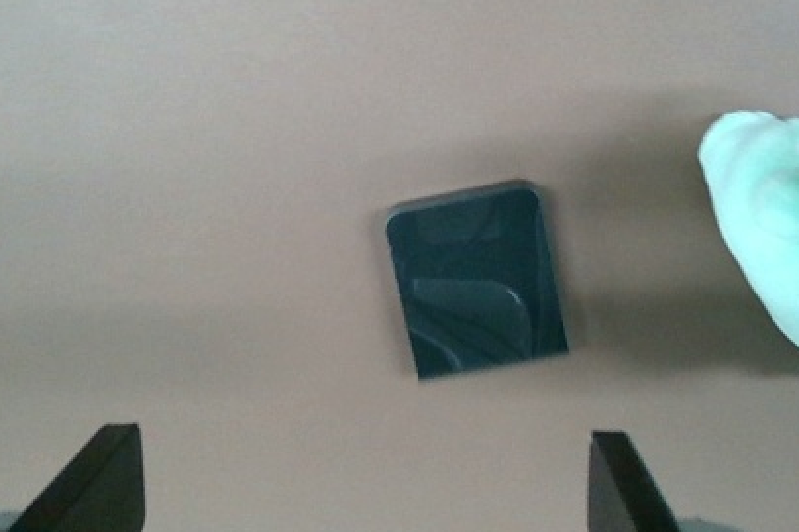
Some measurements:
Would a 0.04 meters slot accommodate the phone widthwise?
no
depth from camera for the phone
0.354 meters
